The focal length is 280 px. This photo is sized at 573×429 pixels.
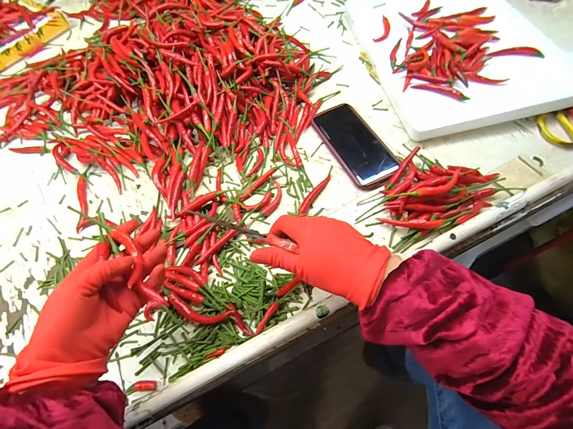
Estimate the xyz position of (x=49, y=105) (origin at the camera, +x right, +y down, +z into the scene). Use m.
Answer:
(-0.484, -0.223, 0.573)

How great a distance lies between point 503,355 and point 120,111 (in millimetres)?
664

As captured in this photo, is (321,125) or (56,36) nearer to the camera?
(321,125)

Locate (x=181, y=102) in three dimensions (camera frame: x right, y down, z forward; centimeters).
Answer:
(-18.9, -20.1, 50.1)

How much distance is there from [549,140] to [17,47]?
3.747 feet

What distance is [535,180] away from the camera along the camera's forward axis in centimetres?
43.2

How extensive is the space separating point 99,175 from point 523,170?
69.8 cm

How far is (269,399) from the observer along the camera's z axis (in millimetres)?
970

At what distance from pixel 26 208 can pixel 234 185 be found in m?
0.350

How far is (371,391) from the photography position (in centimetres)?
95.0

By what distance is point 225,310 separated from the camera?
34.8cm

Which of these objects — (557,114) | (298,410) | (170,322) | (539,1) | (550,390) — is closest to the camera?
(550,390)

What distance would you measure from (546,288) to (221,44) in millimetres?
1423

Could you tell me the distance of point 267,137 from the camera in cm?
49.2

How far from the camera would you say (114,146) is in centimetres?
50.7

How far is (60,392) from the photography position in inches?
8.51

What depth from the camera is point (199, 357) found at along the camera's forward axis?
0.334 metres

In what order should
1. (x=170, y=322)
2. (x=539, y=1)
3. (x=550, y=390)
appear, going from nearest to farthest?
(x=550, y=390) → (x=170, y=322) → (x=539, y=1)

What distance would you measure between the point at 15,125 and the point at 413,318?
761mm

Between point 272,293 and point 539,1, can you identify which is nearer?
point 272,293

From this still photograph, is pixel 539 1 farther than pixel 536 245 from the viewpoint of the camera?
No

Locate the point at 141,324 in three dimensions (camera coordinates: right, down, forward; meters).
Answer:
(-0.187, 0.142, 0.361)

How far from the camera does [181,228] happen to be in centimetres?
41.7
